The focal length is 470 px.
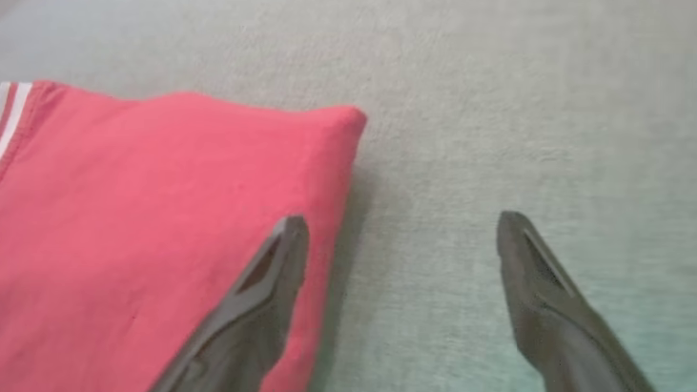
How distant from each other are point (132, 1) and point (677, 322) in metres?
0.45

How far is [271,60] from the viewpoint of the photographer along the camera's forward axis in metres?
0.27

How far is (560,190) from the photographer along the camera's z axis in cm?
16.5

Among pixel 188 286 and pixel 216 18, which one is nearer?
pixel 188 286

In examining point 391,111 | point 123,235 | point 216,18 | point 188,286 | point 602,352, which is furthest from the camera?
point 216,18

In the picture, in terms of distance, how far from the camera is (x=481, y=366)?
143 mm

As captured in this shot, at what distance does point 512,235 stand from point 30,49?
45.9 cm

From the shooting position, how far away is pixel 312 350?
154mm

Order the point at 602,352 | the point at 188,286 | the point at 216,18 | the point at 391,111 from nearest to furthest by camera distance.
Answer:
1. the point at 602,352
2. the point at 188,286
3. the point at 391,111
4. the point at 216,18

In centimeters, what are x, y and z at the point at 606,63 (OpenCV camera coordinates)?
(11.1, -5.7, 19.1)

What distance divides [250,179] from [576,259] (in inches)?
4.51

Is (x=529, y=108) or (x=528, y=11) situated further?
(x=528, y=11)

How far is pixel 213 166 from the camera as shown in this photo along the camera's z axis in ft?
0.58

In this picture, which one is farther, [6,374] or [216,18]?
[216,18]

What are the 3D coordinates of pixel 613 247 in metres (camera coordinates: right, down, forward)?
(0.088, 0.017, 0.147)

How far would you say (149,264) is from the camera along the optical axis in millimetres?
162

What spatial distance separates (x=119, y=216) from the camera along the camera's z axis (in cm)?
18.2

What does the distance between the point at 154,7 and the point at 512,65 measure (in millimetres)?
303

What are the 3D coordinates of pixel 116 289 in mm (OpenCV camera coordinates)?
(-75, 30, 160)

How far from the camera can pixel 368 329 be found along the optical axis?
0.533 feet

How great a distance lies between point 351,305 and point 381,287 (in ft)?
0.04

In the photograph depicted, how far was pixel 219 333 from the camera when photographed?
80mm

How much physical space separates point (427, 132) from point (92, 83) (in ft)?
0.80
